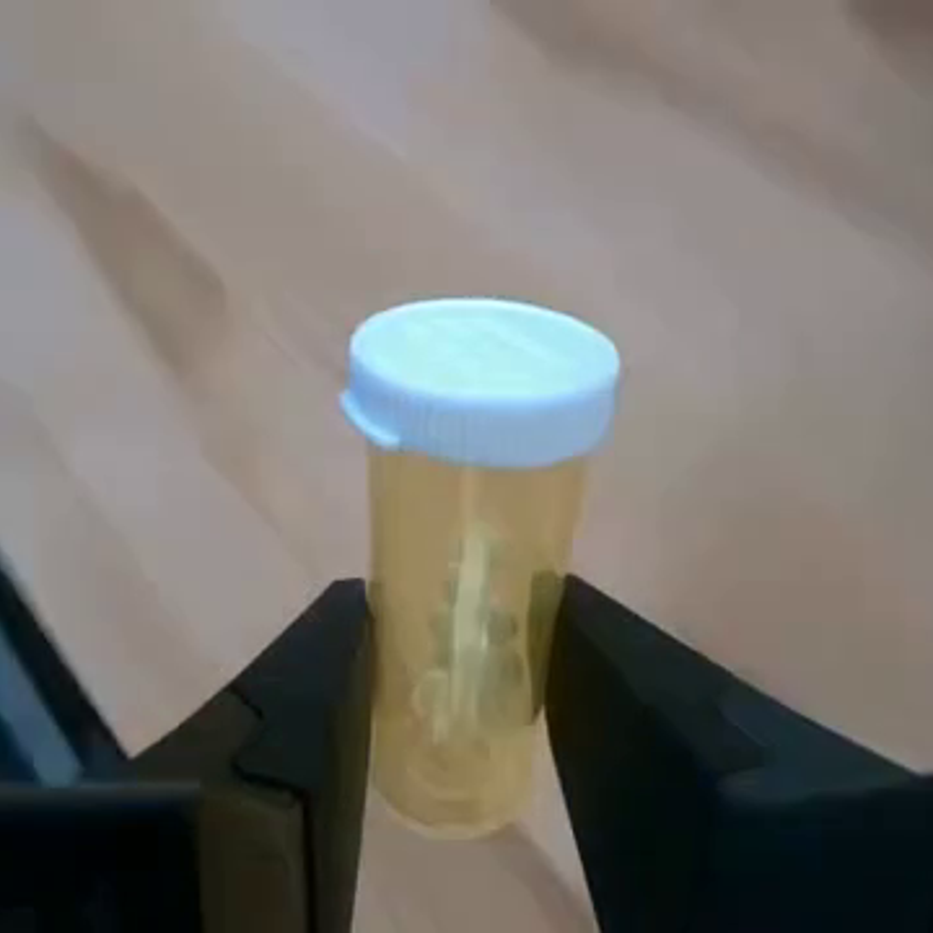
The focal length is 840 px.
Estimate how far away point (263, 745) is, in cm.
6.4
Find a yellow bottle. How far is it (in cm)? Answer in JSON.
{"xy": [472, 561], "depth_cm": 8.3}
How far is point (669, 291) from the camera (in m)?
0.144
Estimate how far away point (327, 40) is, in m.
0.182
